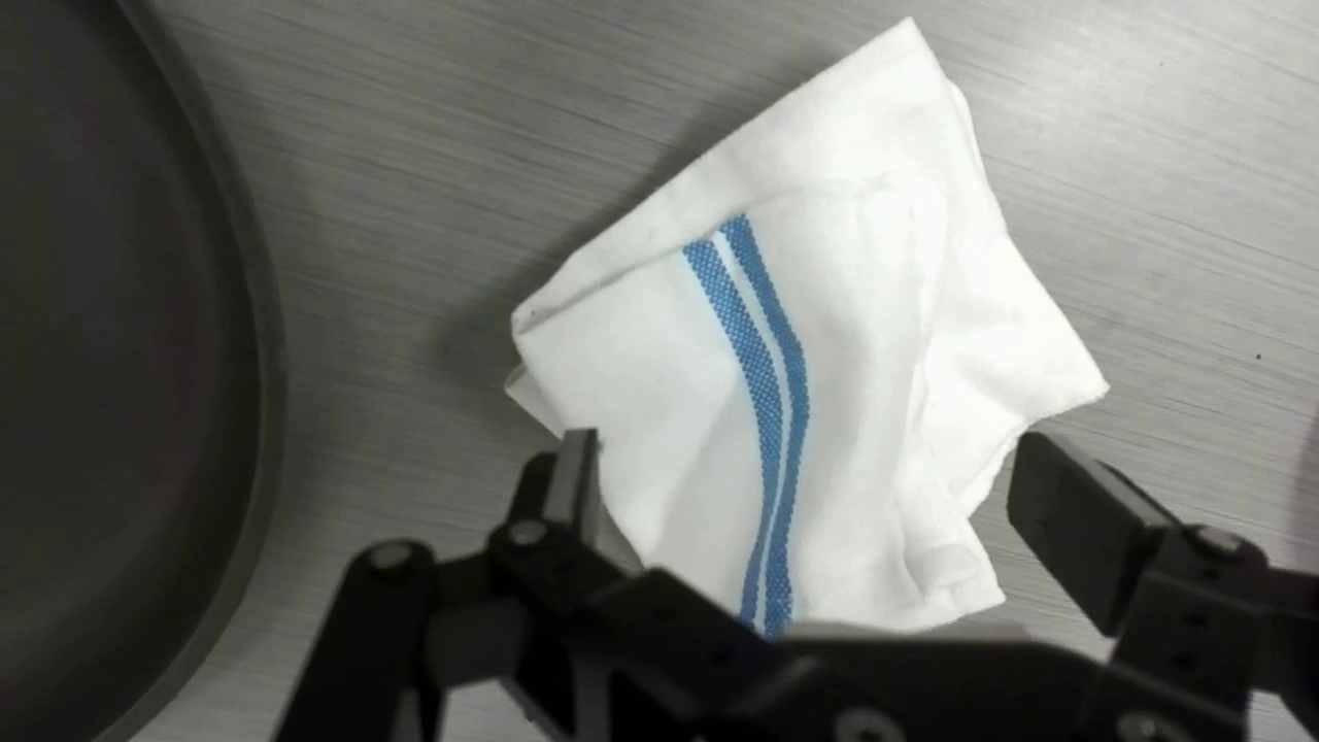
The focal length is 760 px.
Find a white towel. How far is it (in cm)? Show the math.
Location: (804, 338)
Opposite edges: (626, 536), (1021, 259)
Apparent size = sqrt((1021 - 626)^2 + (536 - 259)^2) = 482 px
Actual size: about 15.2 cm
Depth = focal length * actual size / apparent size = 760 * 15.2 / 482 = 24.0 cm
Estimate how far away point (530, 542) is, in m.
0.112
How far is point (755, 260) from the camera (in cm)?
22.2
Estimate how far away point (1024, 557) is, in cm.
30.5
